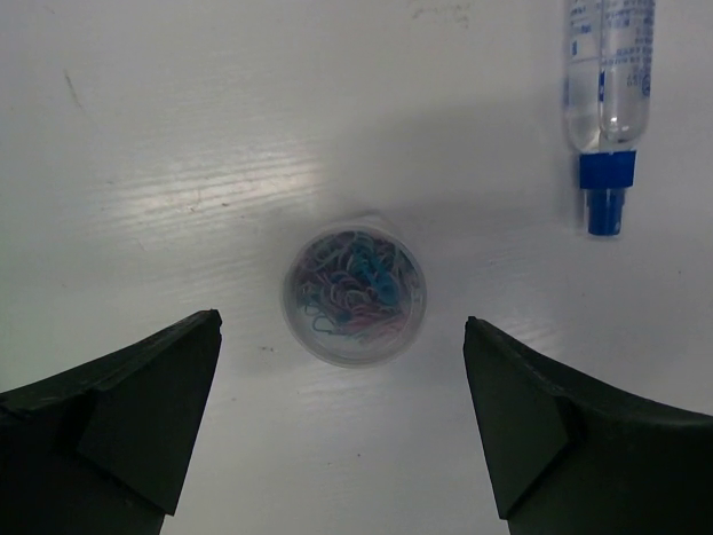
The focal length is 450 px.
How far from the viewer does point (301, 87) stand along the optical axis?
21.4cm

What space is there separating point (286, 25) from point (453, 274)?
0.472 feet

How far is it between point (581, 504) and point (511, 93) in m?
0.19

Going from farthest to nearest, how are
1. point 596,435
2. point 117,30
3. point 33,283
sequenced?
point 33,283, point 117,30, point 596,435

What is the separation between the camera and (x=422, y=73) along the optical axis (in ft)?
0.70

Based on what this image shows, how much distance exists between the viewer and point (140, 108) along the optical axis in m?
0.21

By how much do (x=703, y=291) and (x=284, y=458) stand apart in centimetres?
24.5

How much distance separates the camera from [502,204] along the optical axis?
226mm

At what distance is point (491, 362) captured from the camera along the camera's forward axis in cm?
11.7

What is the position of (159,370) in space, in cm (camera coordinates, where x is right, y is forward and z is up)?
(-4.7, 10.6, -2.4)

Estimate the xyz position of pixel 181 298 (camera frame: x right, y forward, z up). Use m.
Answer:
(-0.091, 0.232, -0.016)

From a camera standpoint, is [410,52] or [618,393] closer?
[618,393]

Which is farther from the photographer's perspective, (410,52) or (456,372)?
(456,372)

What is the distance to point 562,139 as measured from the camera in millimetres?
220

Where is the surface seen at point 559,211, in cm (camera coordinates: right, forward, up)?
(10.3, 22.7, 2.8)

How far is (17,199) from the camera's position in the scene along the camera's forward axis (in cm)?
22.1

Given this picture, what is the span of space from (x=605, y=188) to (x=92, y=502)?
0.22m

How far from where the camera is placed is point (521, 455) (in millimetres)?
94

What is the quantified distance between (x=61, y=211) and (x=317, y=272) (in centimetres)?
13.7

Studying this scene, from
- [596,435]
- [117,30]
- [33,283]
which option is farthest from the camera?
[33,283]

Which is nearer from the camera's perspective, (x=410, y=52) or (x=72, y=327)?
(x=410, y=52)

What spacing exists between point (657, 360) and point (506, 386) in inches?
7.59

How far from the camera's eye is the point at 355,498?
257 millimetres
